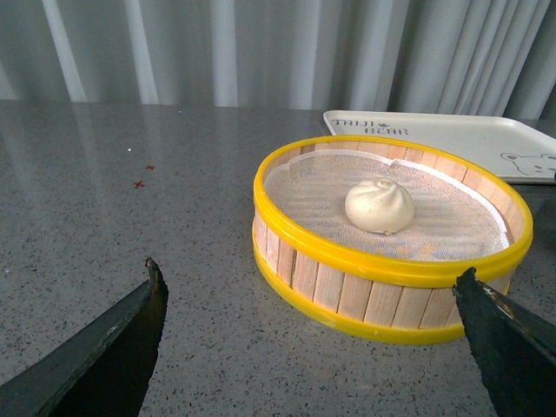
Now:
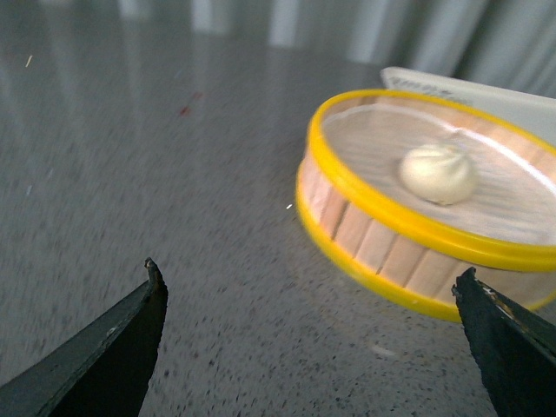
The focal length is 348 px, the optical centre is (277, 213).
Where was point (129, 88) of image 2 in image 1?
[82, 171]
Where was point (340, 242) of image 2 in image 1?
[298, 288]
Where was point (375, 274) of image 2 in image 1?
[335, 313]
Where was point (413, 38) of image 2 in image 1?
[345, 82]
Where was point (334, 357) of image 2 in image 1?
[306, 404]
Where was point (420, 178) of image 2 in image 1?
[363, 214]
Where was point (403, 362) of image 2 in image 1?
[373, 395]
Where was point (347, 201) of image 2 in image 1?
[294, 250]
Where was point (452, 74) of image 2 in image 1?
[387, 107]
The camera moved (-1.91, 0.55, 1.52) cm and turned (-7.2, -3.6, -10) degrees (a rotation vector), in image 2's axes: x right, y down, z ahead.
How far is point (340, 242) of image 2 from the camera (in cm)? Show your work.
In image 1: (298, 288)
Lens distortion: small
Corrected for the turn = (298, 288) rotated by (7.2, 3.6, 10) degrees = (310, 248)
Parallax in x = 310 − 340 = -30 px
Pixels from centre = 310 − 277 = 33 px
Depth = (focal length × move right − pixels from centre × move ahead) / parallax = (348 × (-1.91) − 33 × 1.52) / (-30) = (-664.68 − 50.16) / (-30) = -714.84 / (-30) = 23.8 cm
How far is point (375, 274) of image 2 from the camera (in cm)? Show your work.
In image 1: (335, 313)
Lens distortion: small
Corrected for the turn = (335, 313) rotated by (7.2, 3.6, 10) degrees = (341, 278)
Parallax in x = 341 − 375 = -34 px
Pixels from centre = 341 − 277 = 64 px
Depth = (focal length × move right − pixels from centre × move ahead) / parallax = (348 × (-1.91) − 64 × 1.52) / (-34) = (-664.68 − 97.28) / (-34) = -761.96 / (-34) = 22.4 cm
